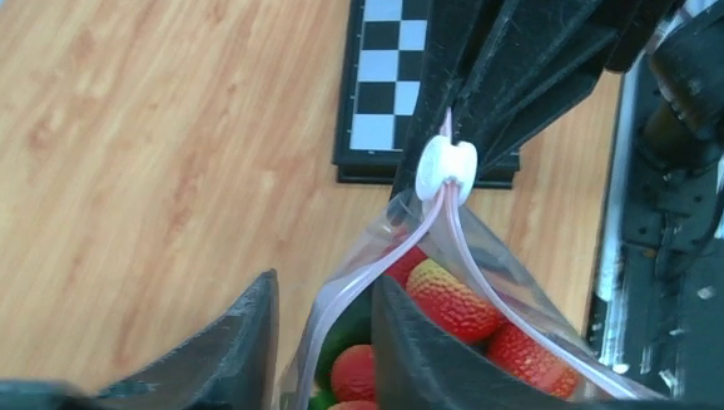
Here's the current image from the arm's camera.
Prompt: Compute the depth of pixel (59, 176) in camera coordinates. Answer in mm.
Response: 527 millimetres

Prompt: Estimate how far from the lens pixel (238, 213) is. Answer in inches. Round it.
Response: 20 inches

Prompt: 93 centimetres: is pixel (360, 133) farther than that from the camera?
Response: no

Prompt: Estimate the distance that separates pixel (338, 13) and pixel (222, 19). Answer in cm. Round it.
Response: 13 centimetres

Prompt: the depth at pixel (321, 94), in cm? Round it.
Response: 55 centimetres

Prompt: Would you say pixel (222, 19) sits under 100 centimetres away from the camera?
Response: yes

